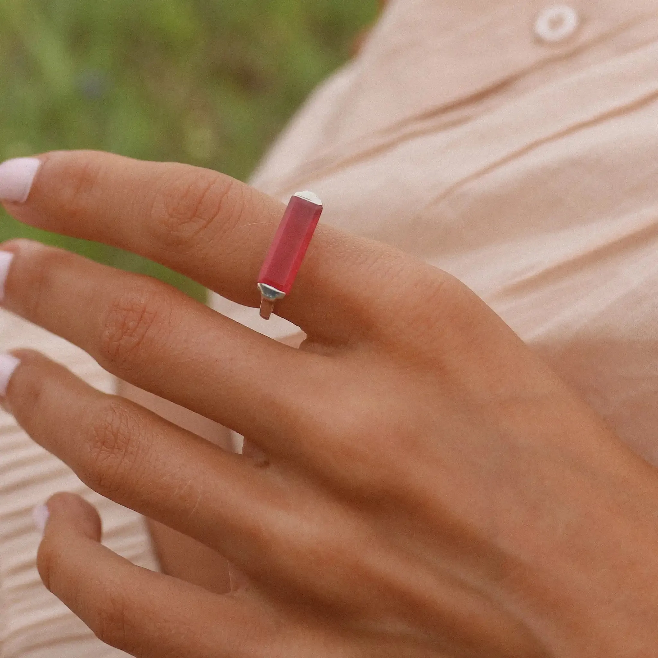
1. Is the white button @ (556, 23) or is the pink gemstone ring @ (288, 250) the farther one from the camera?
the white button
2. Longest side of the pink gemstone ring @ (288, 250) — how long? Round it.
approximately 0.02 metres
